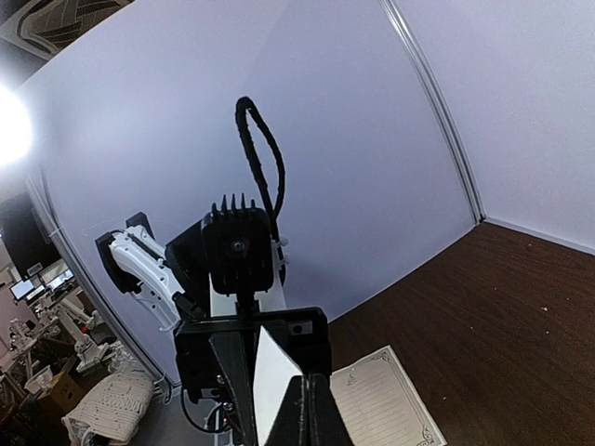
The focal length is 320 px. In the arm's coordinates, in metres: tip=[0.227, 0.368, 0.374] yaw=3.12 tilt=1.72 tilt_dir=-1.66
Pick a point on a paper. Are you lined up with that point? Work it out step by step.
Paper: at (383, 411)
Going straight down, the gripper lands: below the image
Gap right in the image ≈ -0.034 m
Gap up in the image ≈ 0.266 m
Image right, in the arm's axes = (cos(yaw), sin(yaw)) = (cos(3.12), sin(3.12)) = (-1.000, 0.022)
Image up, in the arm's axes = (-sin(yaw), cos(yaw)) = (-0.022, -1.000)
Move = gap right × image right + gap up × image up = -0.034 × (-1.000, 0.022) + 0.266 × (-0.022, -1.000) = (0.028, -0.267) m
New position = tip + move = (0.227, 0.368) + (0.028, -0.267) = (0.255, 0.101) m
Distance to move = √(0.028² + (-0.267)²) = 0.268 m
Lined up (within 0.02 m)? 0.268 ≥ 0.02, so no
